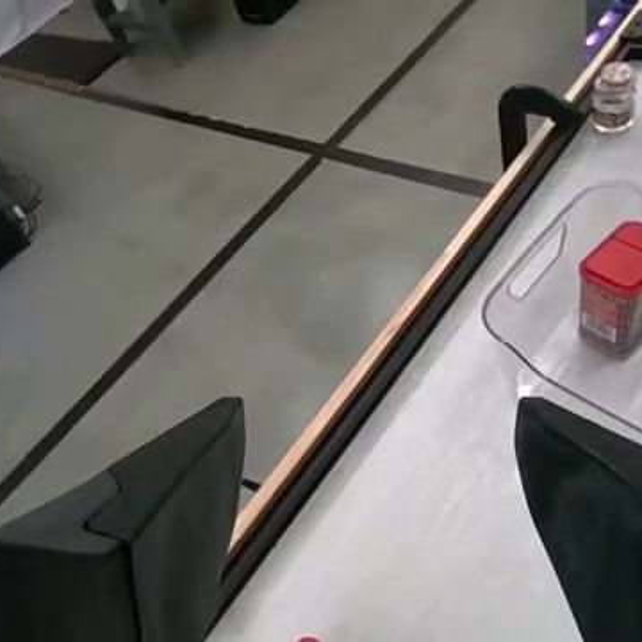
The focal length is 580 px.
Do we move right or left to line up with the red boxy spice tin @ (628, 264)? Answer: Right, I think.
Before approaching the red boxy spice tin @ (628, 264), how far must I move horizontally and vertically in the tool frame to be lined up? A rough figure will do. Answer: The gripper should go 0.20m to the right and 0.04m down.
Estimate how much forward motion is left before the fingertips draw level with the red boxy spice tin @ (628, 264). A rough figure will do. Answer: 0.31m more.
